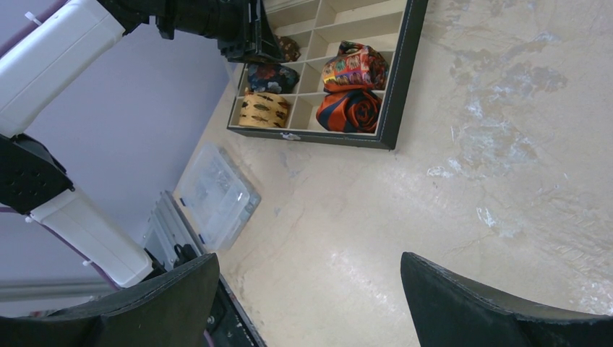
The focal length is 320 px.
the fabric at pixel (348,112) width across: 0.053 m
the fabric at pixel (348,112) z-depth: 0.404 m
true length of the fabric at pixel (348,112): 0.083 m
